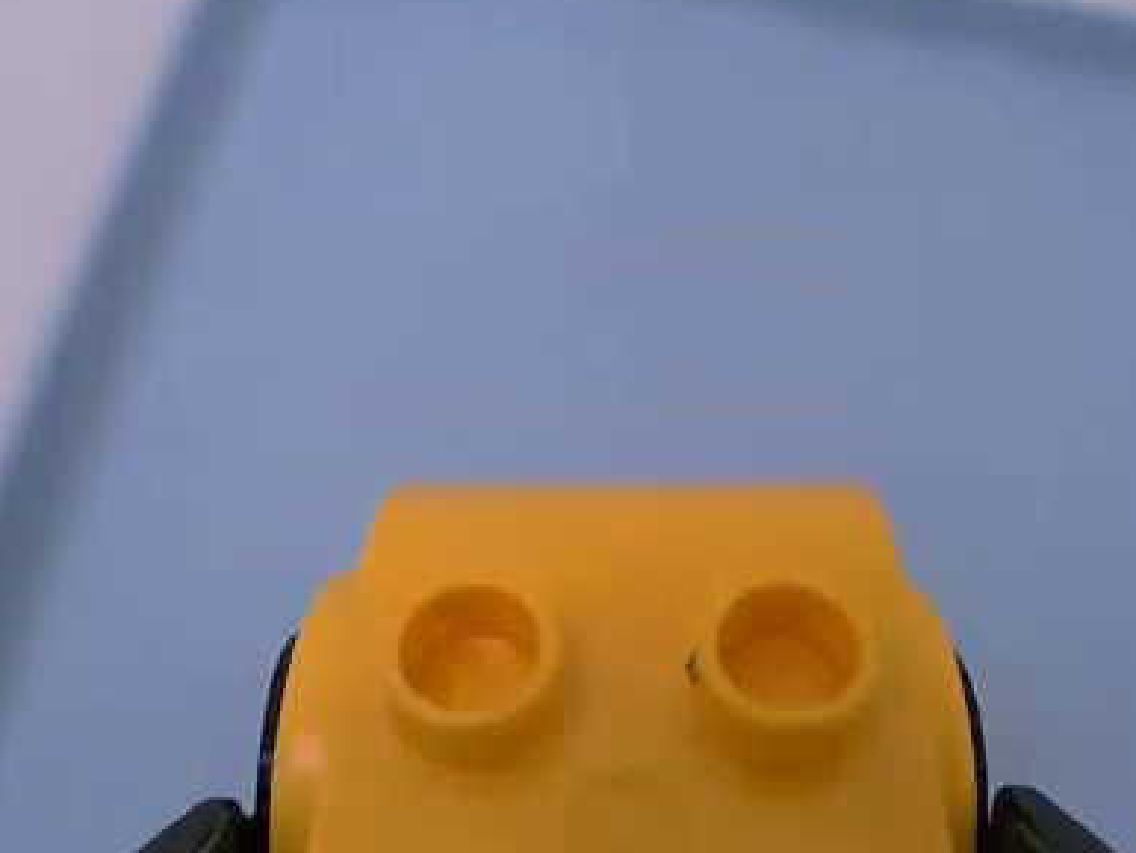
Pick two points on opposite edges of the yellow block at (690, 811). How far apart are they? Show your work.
Real size: about 5.1 cm
Edge pixels: (272, 811), (975, 811)
Size in the image = 975 - 272 = 703 px
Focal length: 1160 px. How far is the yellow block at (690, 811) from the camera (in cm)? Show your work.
Depth = focal length * real size / size in the image = 1160 * 5.1 / 703 = 8.4 cm
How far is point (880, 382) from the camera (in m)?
0.176
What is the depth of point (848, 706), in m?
0.079
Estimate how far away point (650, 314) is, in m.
0.177
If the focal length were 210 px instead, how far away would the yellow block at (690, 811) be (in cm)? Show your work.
Depth = focal length * real size / size in the image = 210 * 5.1 / 703 = 1.5 cm
